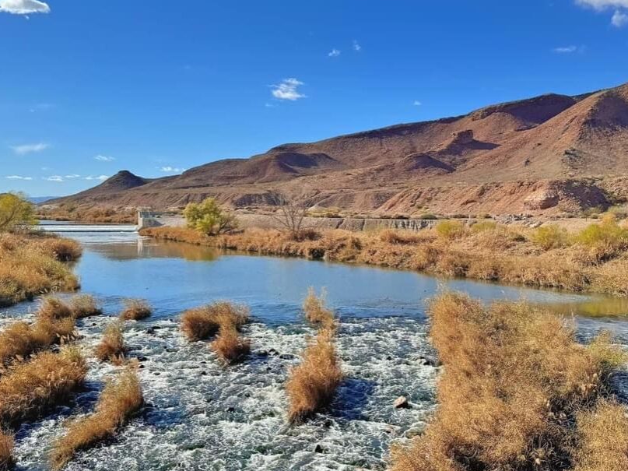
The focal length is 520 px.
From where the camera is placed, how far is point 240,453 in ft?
27.9

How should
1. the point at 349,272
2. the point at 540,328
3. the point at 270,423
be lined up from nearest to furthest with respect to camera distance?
1. the point at 270,423
2. the point at 540,328
3. the point at 349,272

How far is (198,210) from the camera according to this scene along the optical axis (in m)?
48.6

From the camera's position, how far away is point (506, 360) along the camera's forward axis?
36.2 feet

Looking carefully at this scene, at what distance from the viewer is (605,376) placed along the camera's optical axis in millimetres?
11277

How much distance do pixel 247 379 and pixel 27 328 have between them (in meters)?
6.34

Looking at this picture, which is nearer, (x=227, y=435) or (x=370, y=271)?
(x=227, y=435)

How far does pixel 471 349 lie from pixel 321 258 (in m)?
23.8

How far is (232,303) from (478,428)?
40.5 ft

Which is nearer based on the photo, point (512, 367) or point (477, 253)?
point (512, 367)

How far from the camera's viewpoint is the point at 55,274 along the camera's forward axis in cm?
2359

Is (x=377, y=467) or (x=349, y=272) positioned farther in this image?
(x=349, y=272)

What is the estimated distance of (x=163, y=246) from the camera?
4327 centimetres

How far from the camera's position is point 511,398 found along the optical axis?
9.19 meters

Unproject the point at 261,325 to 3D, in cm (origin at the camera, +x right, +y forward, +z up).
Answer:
(-169, 1639, -284)

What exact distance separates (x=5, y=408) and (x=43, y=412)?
2.41 ft

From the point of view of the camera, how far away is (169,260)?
3356 cm

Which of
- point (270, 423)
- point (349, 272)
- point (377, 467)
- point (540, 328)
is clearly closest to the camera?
point (377, 467)

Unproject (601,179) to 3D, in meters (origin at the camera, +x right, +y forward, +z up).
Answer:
(34.28, 63.79, 6.75)

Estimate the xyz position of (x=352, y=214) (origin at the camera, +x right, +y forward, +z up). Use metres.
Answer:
(4.73, 65.22, 2.65)

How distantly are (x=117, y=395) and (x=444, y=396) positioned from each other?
20.2ft

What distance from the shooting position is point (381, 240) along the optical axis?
115ft

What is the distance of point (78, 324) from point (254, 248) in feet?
76.9
